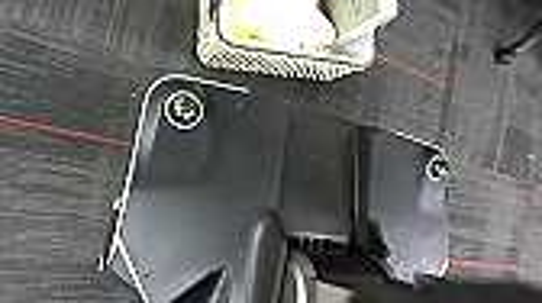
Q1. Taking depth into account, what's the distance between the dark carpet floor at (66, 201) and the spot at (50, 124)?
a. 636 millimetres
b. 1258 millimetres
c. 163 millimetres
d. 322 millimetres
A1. c.

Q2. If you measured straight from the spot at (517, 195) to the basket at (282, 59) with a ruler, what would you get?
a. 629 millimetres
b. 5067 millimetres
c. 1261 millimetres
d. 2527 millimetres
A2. c.

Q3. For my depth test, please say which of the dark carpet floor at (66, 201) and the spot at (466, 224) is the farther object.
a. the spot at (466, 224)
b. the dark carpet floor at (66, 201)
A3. a.

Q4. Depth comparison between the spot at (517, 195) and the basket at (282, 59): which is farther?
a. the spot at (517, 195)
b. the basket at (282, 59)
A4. a.

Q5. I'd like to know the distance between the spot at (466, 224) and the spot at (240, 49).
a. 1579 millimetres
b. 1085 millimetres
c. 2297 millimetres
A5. b.

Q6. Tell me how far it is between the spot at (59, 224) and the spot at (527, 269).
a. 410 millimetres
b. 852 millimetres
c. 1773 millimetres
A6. c.

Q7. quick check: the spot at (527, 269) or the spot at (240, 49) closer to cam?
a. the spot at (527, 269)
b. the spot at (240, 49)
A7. b.

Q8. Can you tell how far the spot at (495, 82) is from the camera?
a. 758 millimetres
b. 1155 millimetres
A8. b.

